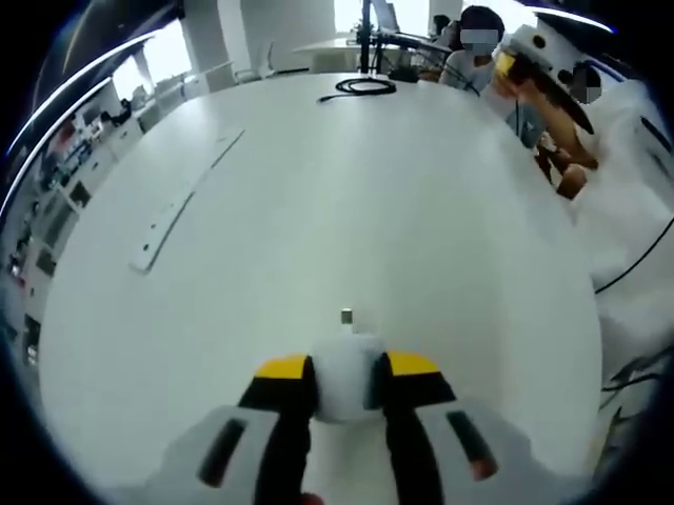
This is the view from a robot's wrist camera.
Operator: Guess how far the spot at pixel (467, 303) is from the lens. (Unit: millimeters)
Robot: 159 millimeters
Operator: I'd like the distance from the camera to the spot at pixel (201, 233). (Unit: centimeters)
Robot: 20.9 centimeters
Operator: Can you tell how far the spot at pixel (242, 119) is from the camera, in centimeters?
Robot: 37.2 centimeters
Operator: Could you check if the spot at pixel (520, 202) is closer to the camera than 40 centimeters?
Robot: yes
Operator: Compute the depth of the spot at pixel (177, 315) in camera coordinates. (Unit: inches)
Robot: 6.3 inches
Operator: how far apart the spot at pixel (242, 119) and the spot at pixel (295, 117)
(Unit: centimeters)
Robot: 13.0 centimeters
